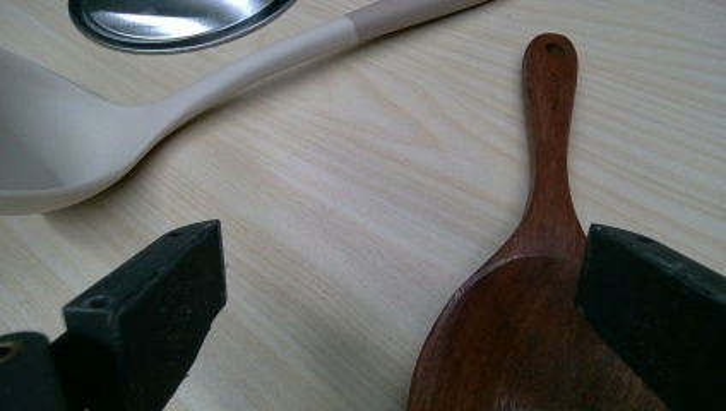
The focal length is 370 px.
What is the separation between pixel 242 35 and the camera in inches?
8.17

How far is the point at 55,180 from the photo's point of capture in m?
0.15

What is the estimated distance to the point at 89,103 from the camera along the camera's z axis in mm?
177

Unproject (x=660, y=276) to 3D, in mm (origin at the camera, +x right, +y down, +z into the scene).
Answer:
(54, 13, 67)

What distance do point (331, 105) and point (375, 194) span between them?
2.14 inches

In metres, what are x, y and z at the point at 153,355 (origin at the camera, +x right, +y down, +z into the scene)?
(-0.034, 0.025, 0.060)

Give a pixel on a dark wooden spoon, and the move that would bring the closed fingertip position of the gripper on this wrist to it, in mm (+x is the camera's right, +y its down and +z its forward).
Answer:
(540, 283), offset (48, 18, 6)

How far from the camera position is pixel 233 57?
199 millimetres

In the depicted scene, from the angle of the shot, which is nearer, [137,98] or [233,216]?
[233,216]

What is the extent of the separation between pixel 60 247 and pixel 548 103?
204mm

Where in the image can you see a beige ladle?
(172, 103)

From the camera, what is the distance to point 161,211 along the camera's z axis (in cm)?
15.0

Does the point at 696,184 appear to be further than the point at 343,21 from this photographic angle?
No

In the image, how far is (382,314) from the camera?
0.12m

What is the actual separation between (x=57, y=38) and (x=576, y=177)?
284mm

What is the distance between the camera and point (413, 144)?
16.2 centimetres

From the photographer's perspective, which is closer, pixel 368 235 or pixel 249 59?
pixel 368 235

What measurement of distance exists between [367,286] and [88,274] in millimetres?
104

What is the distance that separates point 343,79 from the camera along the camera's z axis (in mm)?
185
